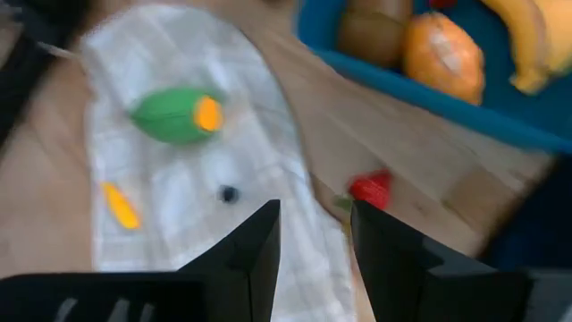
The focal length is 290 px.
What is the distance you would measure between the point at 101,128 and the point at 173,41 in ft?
0.432

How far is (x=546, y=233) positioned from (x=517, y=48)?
11.6 centimetres

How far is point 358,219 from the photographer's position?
9.3 centimetres

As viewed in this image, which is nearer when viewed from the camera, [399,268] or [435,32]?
[399,268]

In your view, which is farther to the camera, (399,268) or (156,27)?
(156,27)

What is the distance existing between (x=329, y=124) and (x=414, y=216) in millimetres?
97

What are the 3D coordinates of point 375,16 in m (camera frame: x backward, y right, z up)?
(-0.189, 0.055, 0.095)

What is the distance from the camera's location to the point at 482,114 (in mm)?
146

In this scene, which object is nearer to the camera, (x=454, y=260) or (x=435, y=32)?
(x=454, y=260)

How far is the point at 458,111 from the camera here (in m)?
0.164

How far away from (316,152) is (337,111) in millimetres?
38

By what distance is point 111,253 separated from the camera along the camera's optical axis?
31.7 centimetres

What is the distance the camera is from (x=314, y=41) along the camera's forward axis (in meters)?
0.199

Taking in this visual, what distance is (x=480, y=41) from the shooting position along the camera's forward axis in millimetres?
207

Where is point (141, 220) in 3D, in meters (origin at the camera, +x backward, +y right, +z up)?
(-0.302, -0.157, -0.062)

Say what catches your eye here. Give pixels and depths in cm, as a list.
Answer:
- red berry [370,189]: 19.9 cm
- banana [523,40]: 17.8 cm

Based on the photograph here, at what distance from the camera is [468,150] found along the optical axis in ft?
0.676

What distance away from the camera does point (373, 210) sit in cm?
9.3
